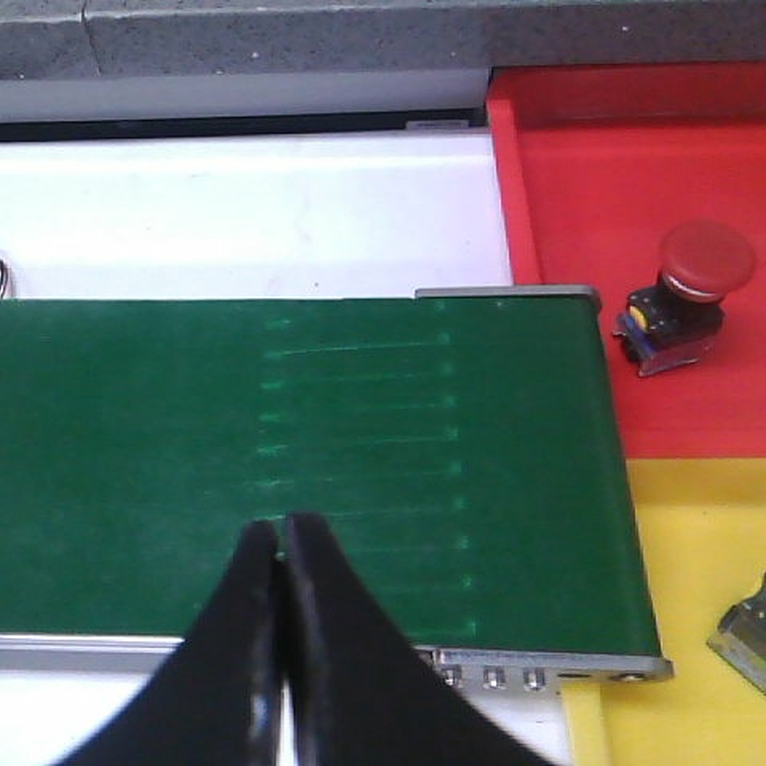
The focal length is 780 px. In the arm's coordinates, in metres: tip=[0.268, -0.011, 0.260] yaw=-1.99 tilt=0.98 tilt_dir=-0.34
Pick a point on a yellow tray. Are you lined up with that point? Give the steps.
Yellow tray: pixel (680, 640)
Spot straight below the gripper: (350, 761)
Error right in the picture ≈ 0.134 m
Error up in the picture ≈ 0.048 m
Picture right, in the arm's axes = (cos(yaw), sin(yaw)) = (cos(-1.99), sin(-1.99)) = (-0.407, -0.913)
Picture up, in the arm's axes = (-sin(yaw), cos(yaw)) = (0.913, -0.407)
Move = error right · picture right + error up · picture up = 0.134 · (-0.407, -0.913) + 0.048 · (0.913, -0.407) = (-0.011, -0.142) m
Target = tip + move = (0.268, -0.011) + (-0.011, -0.142) = (0.257, -0.153) m
Distance to move = √((-0.011)² + (-0.142)²) = 0.142 m
Lined up (within 0.02 m)? 0.142 ≥ 0.02, so no
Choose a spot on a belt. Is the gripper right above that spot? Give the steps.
Belt: pixel (11, 449)
Spot straight below the gripper: (350, 761)
Error right in the picture ≈ -0.129 m
Error up in the picture ≈ 0.117 m
Picture right, in the arm's axes = (cos(yaw), sin(yaw)) = (cos(-1.99), sin(-1.99)) = (-0.407, -0.913)
Picture up, in the arm's axes = (-sin(yaw), cos(yaw)) = (0.913, -0.407)
Move = error right · picture right + error up · picture up = -0.129 · (-0.407, -0.913) + 0.117 · (0.913, -0.407) = (0.159, 0.070) m
Target = tip + move = (0.268, -0.011) + (0.159, 0.070) = (0.427, 0.059) m
Distance to move = √(0.159² + 0.070²) = 0.174 m
Lined up (within 0.02 m)? 0.174 ≥ 0.02, so no
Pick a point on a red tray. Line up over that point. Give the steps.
Red tray: pixel (568, 177)
Spot straight below the gripper: (350, 761)
Error right in the picture ≈ 0.145 m
Error up in the picture ≈ 0.302 m
Picture right, in the arm's axes = (cos(yaw), sin(yaw)) = (cos(-1.99), sin(-1.99)) = (-0.407, -0.913)
Picture up, in the arm's axes = (-sin(yaw), cos(yaw)) = (0.913, -0.407)
Move = error right · picture right + error up · picture up = 0.145 · (-0.407, -0.913) + 0.302 · (0.913, -0.407) = (0.217, -0.255) m
Target = tip + move = (0.268, -0.011) + (0.217, -0.255) = (0.485, -0.266) m
Distance to move = √(0.217² + (-0.255)²) = 0.335 m
Already lined up (within 0.02 m)? 0.335 ≥ 0.02, so no
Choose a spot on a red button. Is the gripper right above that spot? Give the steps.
Red button: pixel (688, 288)
Spot straight below the gripper: (350, 761)
Error right in the picture ≈ 0.154 m
Error up in the picture ≈ 0.170 m
Picture right, in the arm's axes = (cos(yaw), sin(yaw)) = (cos(-1.99), sin(-1.99)) = (-0.407, -0.913)
Picture up, in the arm's axes = (-sin(yaw), cos(yaw)) = (0.913, -0.407)
Move = error right · picture right + error up · picture up = 0.154 · (-0.407, -0.913) + 0.170 · (0.913, -0.407) = (0.093, -0.210) m
Target = tip + move = (0.268, -0.011) + (0.093, -0.210) = (0.361, -0.221) m
Distance to move = √(0.093² + (-0.210)²) = 0.230 m
Lined up (within 0.02 m)? 0.230 ≥ 0.02, so no
